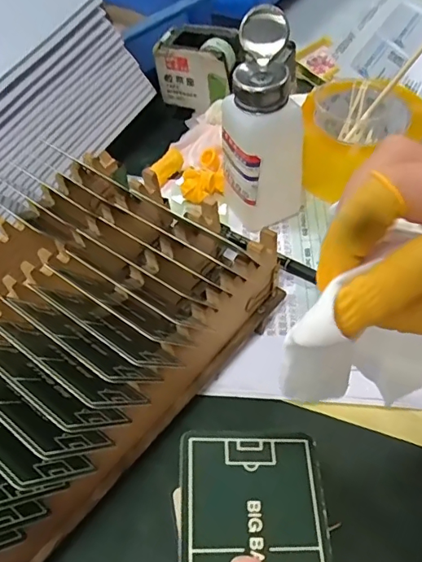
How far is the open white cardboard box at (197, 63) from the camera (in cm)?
49.7
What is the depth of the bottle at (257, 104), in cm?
37.6
